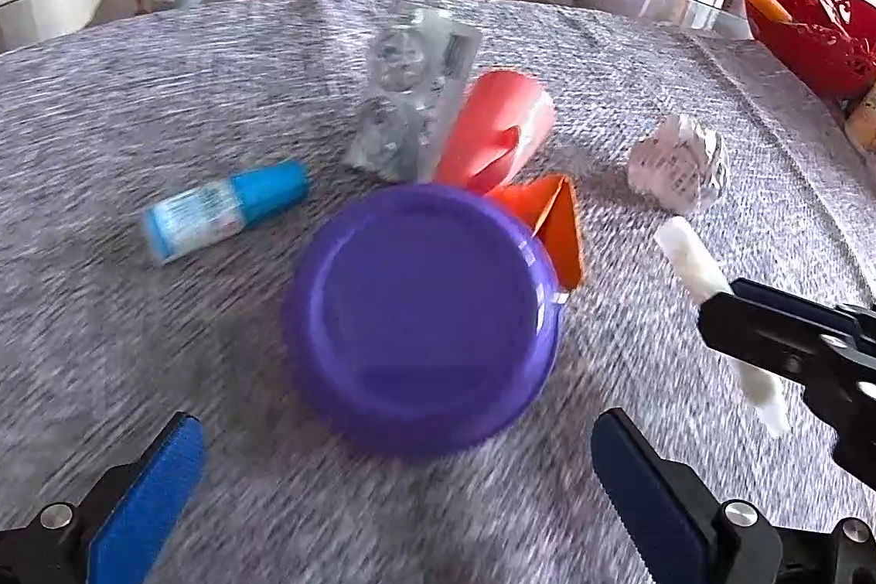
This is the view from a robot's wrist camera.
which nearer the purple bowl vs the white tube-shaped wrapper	purple bowl
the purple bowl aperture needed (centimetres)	6.6
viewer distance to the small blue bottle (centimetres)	13.3
